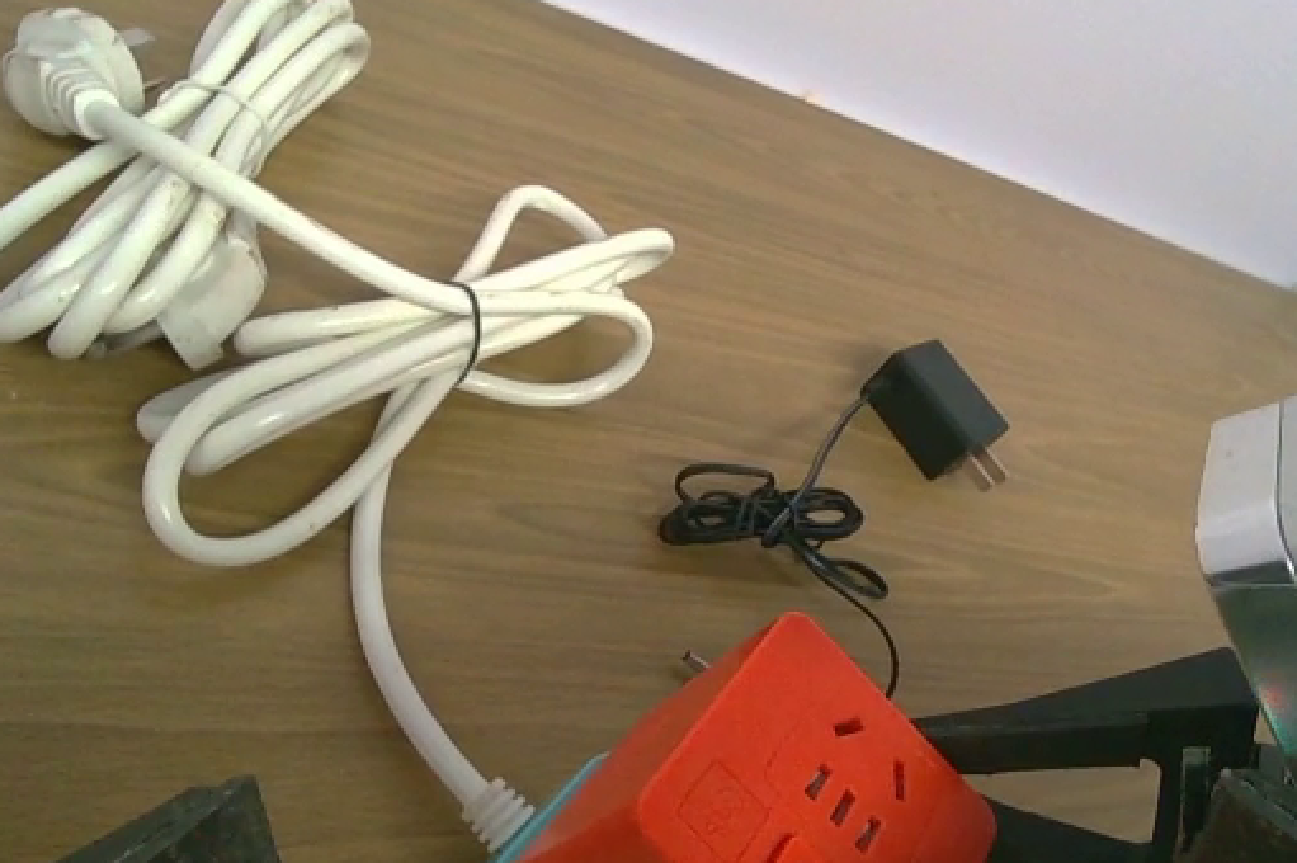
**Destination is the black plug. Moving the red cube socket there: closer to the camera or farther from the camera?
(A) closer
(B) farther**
B

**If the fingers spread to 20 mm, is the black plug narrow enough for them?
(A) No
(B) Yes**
A

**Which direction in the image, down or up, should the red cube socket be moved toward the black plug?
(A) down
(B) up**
B

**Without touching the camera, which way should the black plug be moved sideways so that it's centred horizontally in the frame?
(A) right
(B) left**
B

